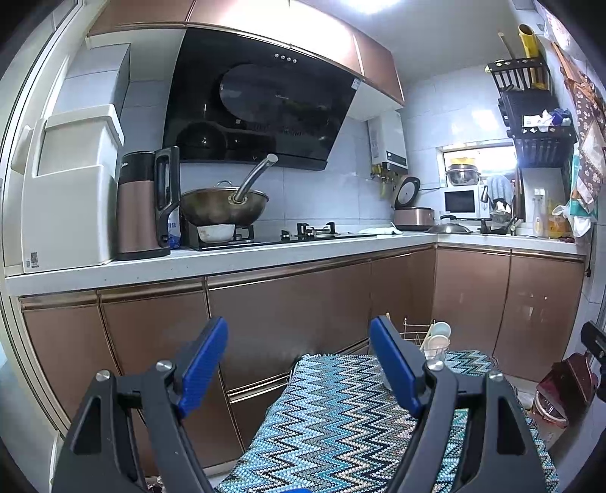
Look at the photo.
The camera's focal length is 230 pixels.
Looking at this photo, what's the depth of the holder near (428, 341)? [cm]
around 44 centimeters

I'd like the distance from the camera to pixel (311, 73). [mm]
around 810 millimeters

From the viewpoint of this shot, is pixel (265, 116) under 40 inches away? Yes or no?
yes

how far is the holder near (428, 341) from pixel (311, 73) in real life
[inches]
around 43 inches

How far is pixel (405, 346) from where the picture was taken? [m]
around 0.10 meters

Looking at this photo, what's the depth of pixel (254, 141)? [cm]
around 97 centimeters

